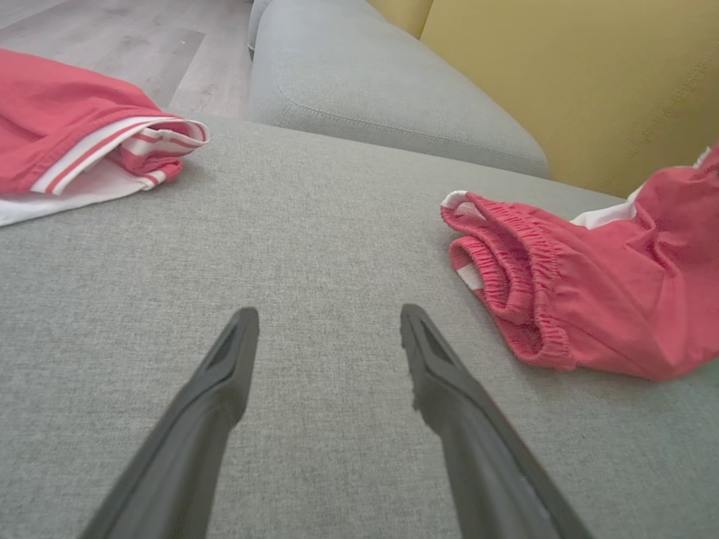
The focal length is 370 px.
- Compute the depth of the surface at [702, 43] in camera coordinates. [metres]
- 0.586 m
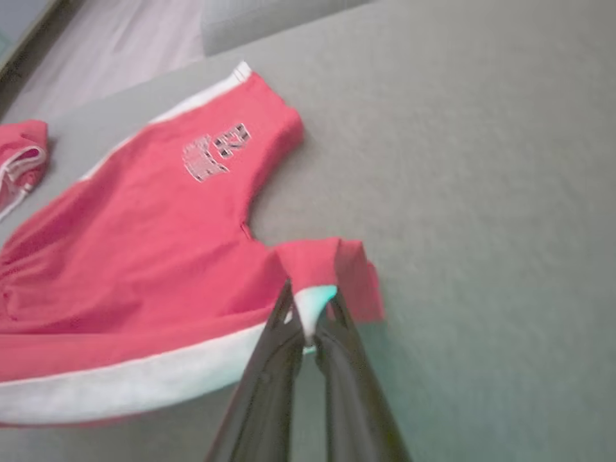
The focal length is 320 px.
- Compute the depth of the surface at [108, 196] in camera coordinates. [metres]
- 0.296 m
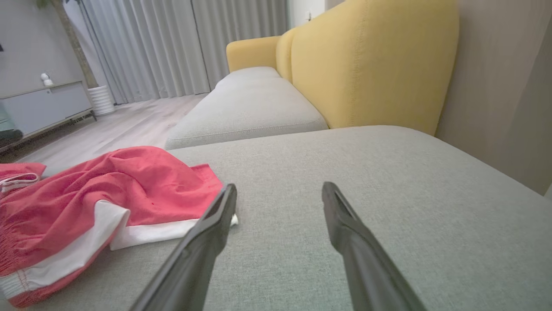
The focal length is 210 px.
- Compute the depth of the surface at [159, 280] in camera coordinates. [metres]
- 0.060 m
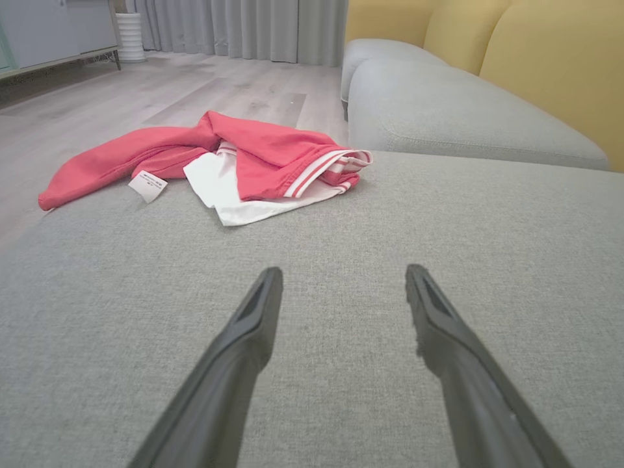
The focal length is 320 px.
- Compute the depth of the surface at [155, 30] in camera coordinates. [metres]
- 3.505 m
